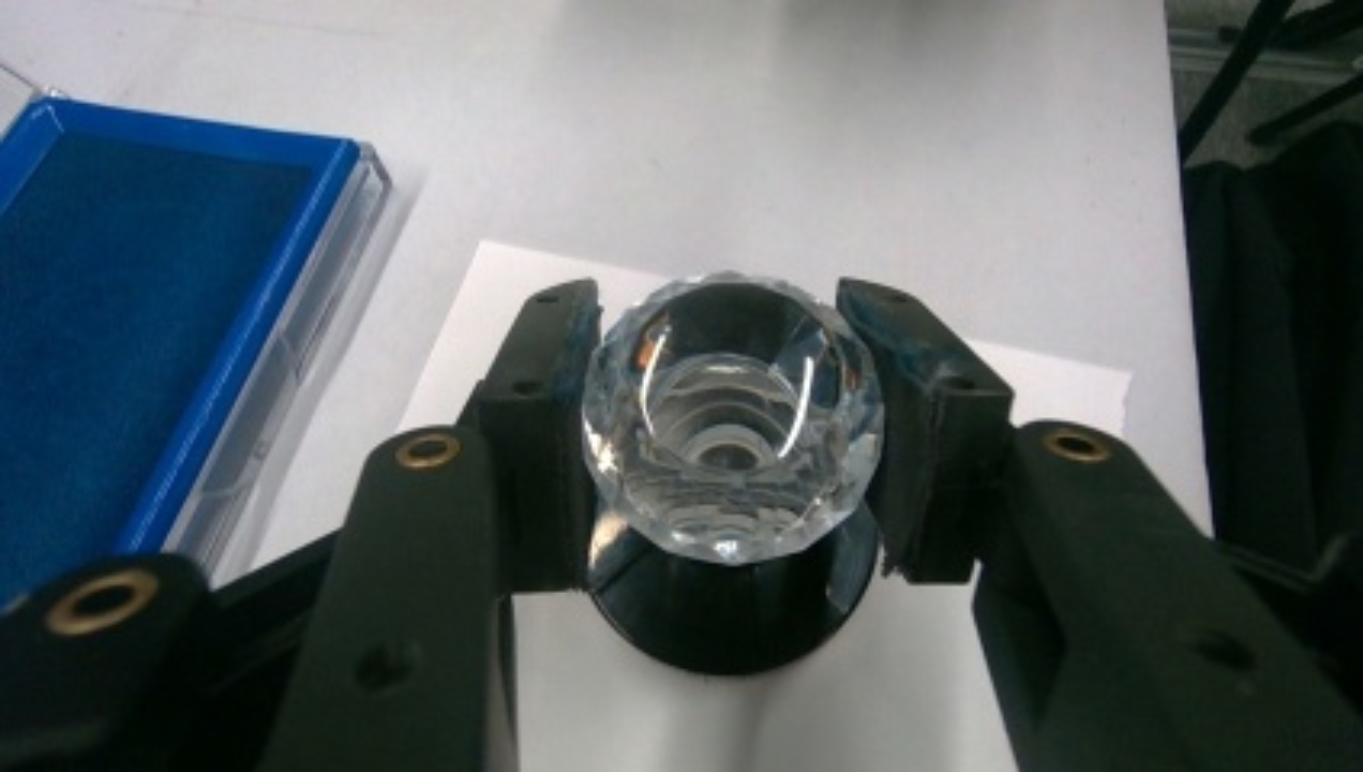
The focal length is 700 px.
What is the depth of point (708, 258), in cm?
16.1
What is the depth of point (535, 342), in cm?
9.2
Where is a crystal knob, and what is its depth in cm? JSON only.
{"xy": [731, 400], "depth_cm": 9.1}
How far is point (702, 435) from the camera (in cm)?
8.9
